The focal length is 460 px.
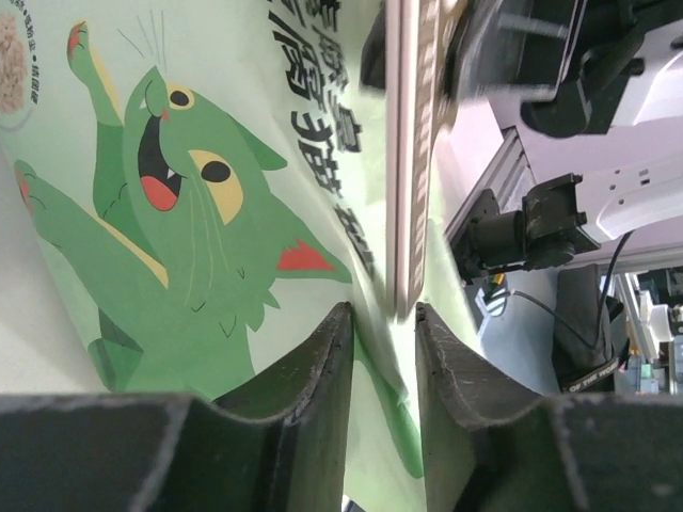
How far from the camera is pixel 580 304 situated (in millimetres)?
726

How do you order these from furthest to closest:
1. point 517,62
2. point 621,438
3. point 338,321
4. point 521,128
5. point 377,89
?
point 521,128 > point 517,62 > point 377,89 > point 338,321 > point 621,438

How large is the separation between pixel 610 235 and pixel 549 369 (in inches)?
13.01

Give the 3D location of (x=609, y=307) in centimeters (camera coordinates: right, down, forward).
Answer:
(48.2, 9.3, 77.4)

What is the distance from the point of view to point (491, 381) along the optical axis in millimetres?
80

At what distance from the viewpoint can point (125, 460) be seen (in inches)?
1.29

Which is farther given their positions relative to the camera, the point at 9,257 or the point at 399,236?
the point at 9,257

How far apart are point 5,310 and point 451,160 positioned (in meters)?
0.483

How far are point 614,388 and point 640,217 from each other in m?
0.385

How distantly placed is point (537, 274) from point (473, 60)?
0.667m

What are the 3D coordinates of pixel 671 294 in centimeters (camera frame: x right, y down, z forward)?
(97.7, 11.5, 125.4)

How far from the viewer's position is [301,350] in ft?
0.336

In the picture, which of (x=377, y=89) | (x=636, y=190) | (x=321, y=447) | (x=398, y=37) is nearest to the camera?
(x=321, y=447)

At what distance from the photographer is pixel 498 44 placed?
0.476ft

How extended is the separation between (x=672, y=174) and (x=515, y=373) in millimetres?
326

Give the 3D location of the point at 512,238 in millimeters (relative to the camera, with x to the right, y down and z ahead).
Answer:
(200, -21, 516)

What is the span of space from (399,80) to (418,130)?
15mm

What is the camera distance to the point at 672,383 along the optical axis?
12.067 feet

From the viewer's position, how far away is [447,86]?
12.9cm

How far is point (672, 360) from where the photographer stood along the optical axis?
379.4cm

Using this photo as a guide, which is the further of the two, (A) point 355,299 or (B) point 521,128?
(B) point 521,128

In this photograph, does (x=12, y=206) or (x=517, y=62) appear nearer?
(x=517, y=62)

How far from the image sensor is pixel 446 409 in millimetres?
67
